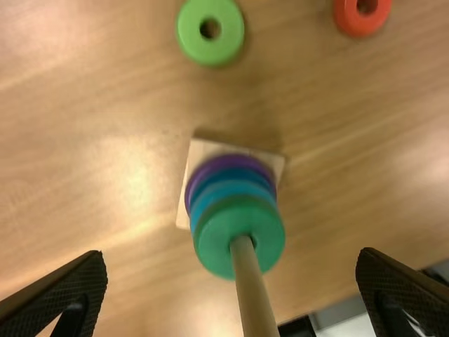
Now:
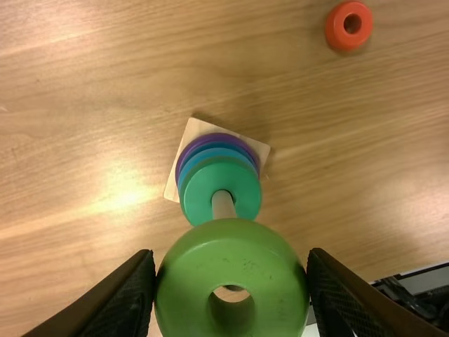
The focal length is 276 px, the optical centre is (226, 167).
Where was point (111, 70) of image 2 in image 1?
[97, 98]
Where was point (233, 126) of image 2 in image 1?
[241, 139]
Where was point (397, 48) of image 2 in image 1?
[421, 22]
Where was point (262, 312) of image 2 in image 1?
moved
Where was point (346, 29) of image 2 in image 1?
[359, 10]
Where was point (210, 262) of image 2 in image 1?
moved
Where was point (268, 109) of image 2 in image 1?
[277, 115]
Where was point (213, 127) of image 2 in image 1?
[219, 147]
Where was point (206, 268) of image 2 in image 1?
moved
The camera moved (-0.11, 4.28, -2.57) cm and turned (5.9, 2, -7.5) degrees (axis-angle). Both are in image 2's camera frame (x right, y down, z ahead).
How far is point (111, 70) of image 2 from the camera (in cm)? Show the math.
Match in image 1: (97, 98)
Lens distortion: small
Without the rotation = (97, 98) rotated by (-5.9, -2, 7.5) degrees = (97, 110)
Disparity in y = 110 − 70 = 40 px
Pixels from centre = 110 − 167 = -57 px
Depth = (focal length × move down − pixels from centre × move ahead) ÷ disparity = (276 × 4.28 − (-57) × (-2.57)) ÷ 40 = (1181.28 − 146.49) ÷ 40 = 1034.79 ÷ 40 = 25.9 cm
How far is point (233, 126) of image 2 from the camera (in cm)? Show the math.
Match in image 1: (241, 139)
Lens distortion: small
Without the rotation = (241, 139) rotated by (-5.9, -2, 7.5) degrees = (233, 169)
Disparity in y = 169 − 126 = 43 px
Pixels from centre = 169 − 167 = 2 px
Depth = (focal length × move down − pixels from centre × move ahead) ÷ disparity = (276 × 4.28 − 2 × (-2.57)) ÷ 43 = (1181.28 − (-5.14)) ÷ 43 = 1186.42 ÷ 43 = 27.6 cm
